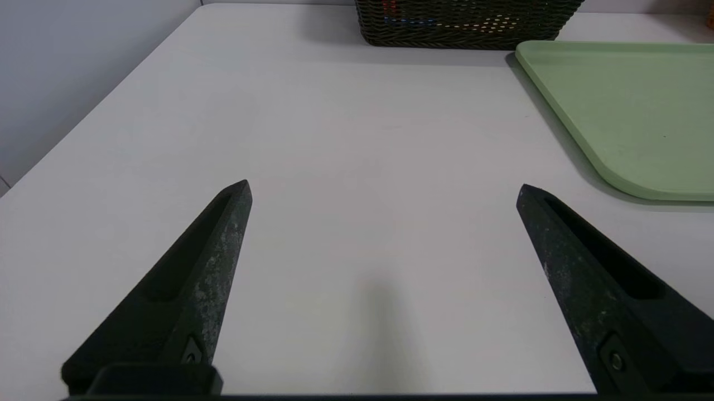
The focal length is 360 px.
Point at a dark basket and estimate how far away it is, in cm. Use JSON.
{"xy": [469, 25], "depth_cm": 41.1}
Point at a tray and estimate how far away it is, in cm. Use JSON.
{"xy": [631, 106], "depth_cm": 34.2}
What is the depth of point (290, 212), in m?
0.238
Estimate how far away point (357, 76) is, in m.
0.380
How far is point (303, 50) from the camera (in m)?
0.426
